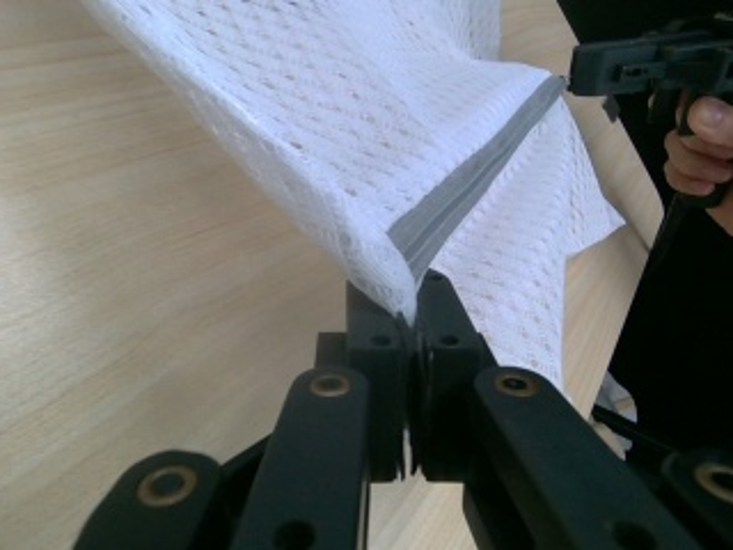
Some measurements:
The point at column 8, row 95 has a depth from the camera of 11.3 cm.
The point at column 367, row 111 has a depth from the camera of 18.9 cm.
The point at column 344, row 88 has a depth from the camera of 18.5 cm.
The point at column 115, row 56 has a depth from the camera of 13.7 cm.
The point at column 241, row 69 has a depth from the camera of 15.4 cm.
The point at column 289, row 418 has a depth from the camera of 6.4 cm.
